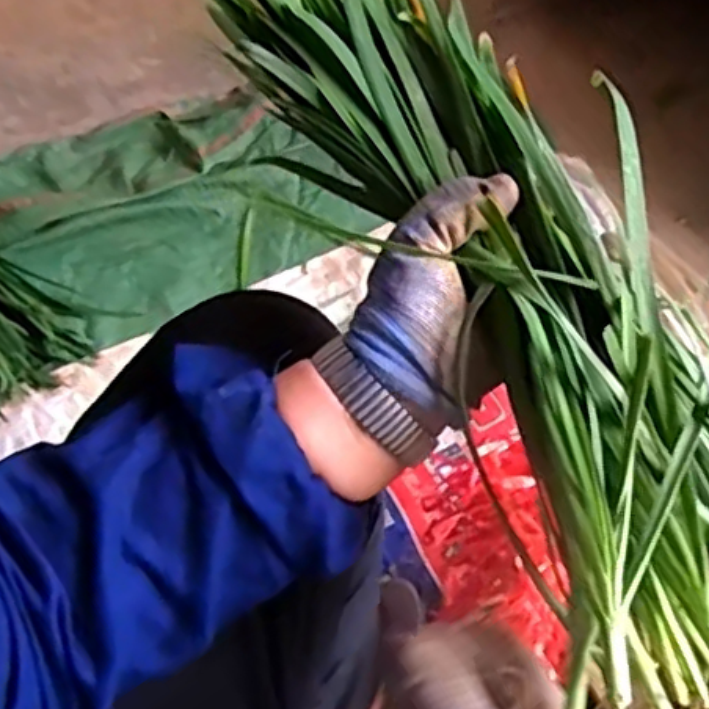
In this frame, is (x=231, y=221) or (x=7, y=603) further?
(x=231, y=221)

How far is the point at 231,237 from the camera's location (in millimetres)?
1169

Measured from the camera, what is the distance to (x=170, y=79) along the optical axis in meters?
1.206

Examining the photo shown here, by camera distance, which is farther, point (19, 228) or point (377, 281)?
point (19, 228)

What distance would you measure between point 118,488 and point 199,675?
0.421 feet

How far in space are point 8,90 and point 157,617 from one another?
0.937 m

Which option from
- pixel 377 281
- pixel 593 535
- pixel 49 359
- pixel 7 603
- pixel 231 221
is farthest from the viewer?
pixel 231 221

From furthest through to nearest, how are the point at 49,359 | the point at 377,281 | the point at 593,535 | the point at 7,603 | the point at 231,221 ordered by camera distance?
the point at 231,221 → the point at 49,359 → the point at 377,281 → the point at 7,603 → the point at 593,535

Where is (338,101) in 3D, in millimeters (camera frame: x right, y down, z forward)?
(-8, -123, 425)

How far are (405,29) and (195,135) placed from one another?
2.617 feet

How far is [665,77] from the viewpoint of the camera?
1284 mm

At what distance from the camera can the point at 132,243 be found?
114.2 centimetres

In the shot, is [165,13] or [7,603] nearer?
[7,603]

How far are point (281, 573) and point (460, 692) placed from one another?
0.107m

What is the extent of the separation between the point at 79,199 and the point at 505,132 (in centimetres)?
81.9

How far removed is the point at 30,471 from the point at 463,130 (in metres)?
0.254

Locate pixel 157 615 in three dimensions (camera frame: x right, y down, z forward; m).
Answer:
(-0.085, 0.114, 0.393)

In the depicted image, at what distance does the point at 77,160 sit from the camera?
122.7 cm

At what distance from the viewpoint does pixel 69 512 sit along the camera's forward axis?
15.45 inches

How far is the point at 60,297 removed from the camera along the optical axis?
3.690 feet

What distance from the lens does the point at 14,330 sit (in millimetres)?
1042

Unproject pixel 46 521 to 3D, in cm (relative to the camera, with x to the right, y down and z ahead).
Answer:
(-13.3, 7.2, 39.1)

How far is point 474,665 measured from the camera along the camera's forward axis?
0.356 metres
